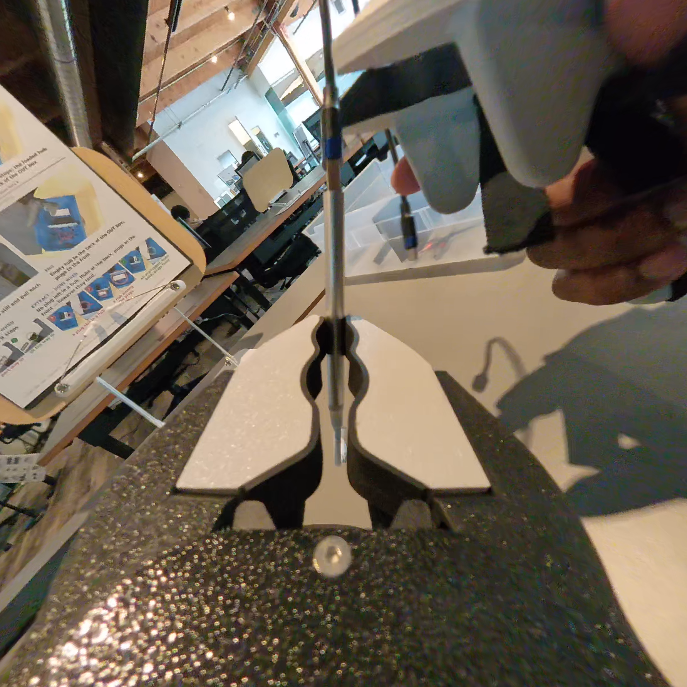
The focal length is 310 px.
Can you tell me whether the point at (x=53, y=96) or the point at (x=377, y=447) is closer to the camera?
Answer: The point at (x=377, y=447).
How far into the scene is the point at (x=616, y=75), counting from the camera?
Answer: 0.084 meters.
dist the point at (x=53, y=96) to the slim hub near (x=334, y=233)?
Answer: 6.141 meters.
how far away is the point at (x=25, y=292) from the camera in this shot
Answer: 0.388 meters.
